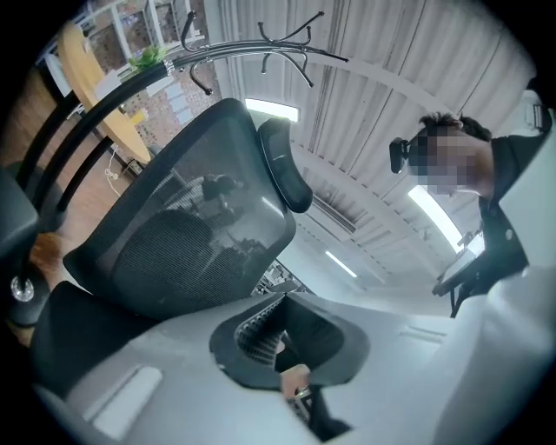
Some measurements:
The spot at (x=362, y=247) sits 3.0m from the camera.
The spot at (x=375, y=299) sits 2.8m from the camera.
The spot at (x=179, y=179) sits 0.2m from the camera.
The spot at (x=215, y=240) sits 0.3m from the camera.
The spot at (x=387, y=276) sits 2.6m from the camera.
